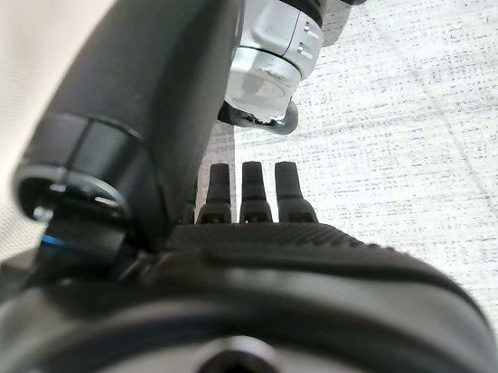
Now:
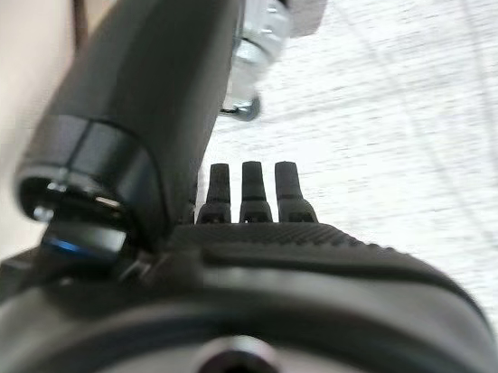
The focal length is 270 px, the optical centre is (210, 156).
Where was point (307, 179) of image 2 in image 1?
[343, 197]
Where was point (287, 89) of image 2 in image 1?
[326, 105]
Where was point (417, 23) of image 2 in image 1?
[465, 43]
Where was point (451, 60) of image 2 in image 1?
out of view
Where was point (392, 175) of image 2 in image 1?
[436, 199]
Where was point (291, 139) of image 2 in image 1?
[327, 155]
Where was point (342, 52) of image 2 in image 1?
[384, 69]
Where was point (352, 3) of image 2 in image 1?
[397, 20]
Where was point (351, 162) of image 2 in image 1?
[391, 182]
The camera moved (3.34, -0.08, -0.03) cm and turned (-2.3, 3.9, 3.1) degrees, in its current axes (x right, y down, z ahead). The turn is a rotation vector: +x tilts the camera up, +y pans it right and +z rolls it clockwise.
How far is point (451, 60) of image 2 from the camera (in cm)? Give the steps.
Same point in image 1: out of view, so can't triangulate
Depth by eye ≈ 56.4 cm
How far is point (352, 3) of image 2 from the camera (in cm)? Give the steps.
Same point in image 1: (397, 20)
Lens distortion: small
With the camera's turn undone = (397, 20) rotated by (2.3, -3.9, -3.1) degrees = (367, 3)
Disparity in x = 367 − 352 = 15 px
Pixels from centre = 367 − 210 = 157 px
Depth = (focal length × move right − pixels from centre × move ahead) / disparity = (270 × 3.34 − 157 × (-0.03)) / 15 = (901.8 − (-4.71)) / 15 = 906.51 / 15 = 60.4 cm
